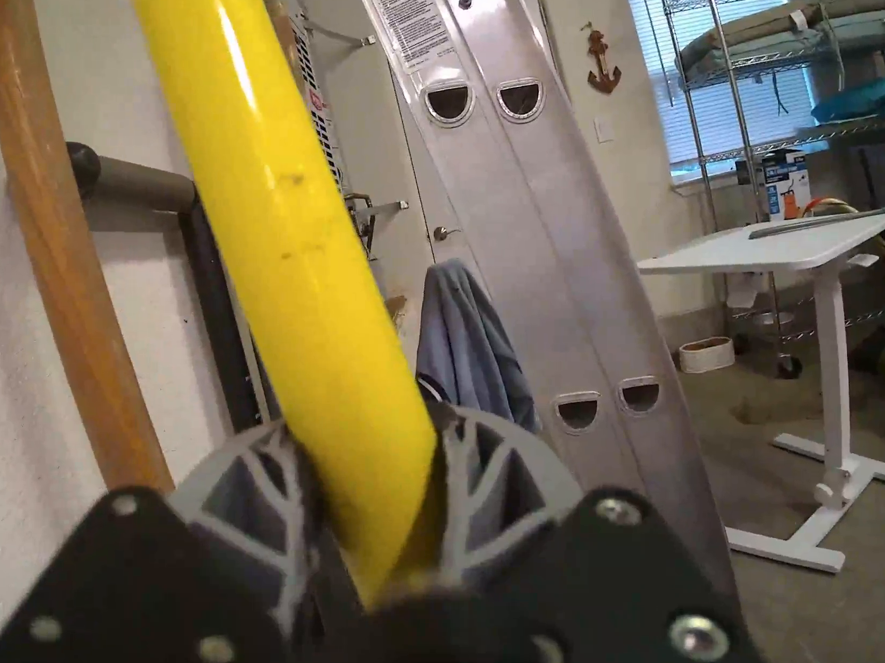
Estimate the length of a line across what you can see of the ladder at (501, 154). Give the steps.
Physical size ≈ 13.2 cm
Edges: (442, 181), (575, 121)
Size in the image = sqrt((575 - 442)^2 + (181 - 121)^2) = 146 px
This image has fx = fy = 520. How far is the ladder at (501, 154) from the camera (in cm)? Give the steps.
Distance from the camera = focal length * physical size / size in the image = 520 * 13.2 / 146 = 47.0 cm
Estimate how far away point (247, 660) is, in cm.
5.2
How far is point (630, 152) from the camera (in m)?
2.684
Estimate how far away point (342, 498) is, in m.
0.098
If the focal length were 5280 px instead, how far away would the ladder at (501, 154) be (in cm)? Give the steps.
Distance from the camera = focal length * physical size / size in the image = 5280 * 13.2 / 146 = 477.4 cm
